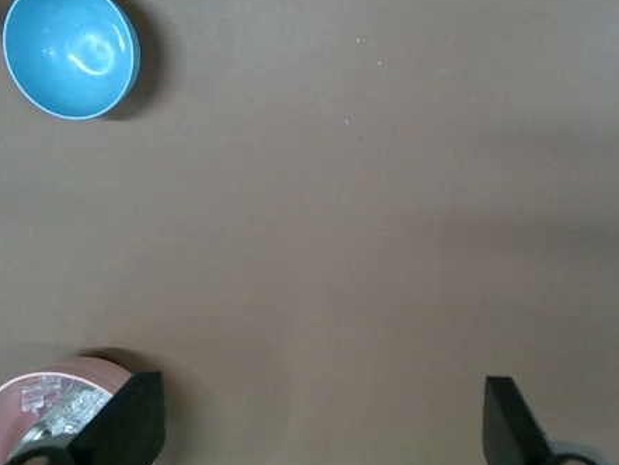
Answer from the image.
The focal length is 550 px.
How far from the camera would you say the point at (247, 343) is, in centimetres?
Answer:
It's 67 cm away.
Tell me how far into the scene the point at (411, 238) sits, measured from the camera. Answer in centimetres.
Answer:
About 60 cm from the camera.
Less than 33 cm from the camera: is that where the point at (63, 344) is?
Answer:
no
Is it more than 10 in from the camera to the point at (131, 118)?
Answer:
yes
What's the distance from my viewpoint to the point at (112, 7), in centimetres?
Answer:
54 cm from the camera.
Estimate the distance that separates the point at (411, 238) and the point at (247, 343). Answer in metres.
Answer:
Around 0.24 m.
